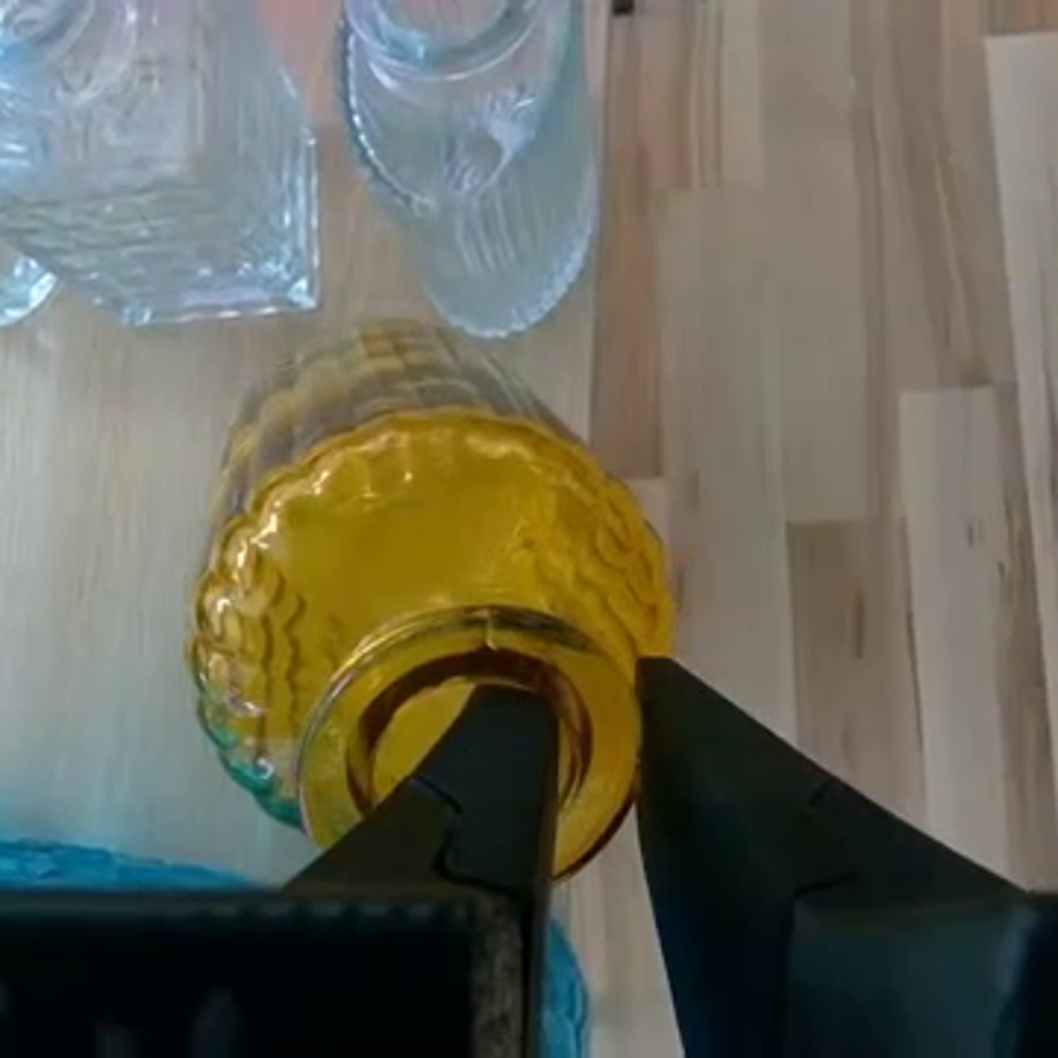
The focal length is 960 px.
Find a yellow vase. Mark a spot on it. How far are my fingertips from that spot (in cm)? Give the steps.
Where the fingertips would meet: at (605, 703), depth ≈ 11.0 cm
Yellow vase: at (436, 553), depth ≈ 10.4 cm
Forward = object depth - fingertip depth = 10.4 - 11.0 = -0.6 cm
Right of the fingertips ≈ -1.9 cm
Down from the fingertips ≈ -1.7 cm
Distance = √(forward² + right² + down²) = √((-0.6)² + (-1.9)² + (-1.7)²) = 2.6 cm
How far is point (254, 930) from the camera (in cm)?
3.4
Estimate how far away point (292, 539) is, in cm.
10.6
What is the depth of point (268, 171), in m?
0.205
